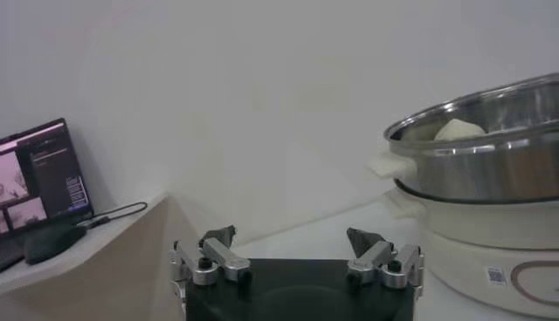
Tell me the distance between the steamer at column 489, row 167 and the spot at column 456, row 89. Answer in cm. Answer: approx 47.0 cm
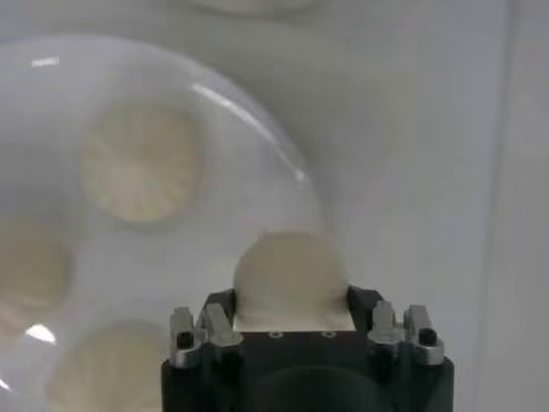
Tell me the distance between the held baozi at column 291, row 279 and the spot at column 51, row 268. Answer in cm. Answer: approx 16.3 cm
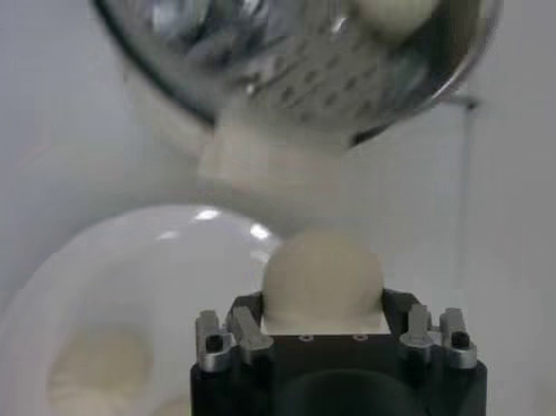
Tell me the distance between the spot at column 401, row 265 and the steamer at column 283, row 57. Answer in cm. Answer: approx 30.5 cm
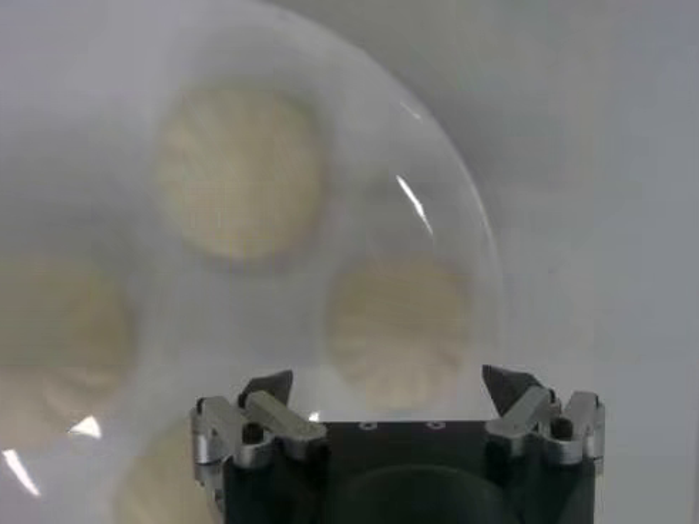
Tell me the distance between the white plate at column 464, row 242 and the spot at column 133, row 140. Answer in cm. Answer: approx 17.1 cm
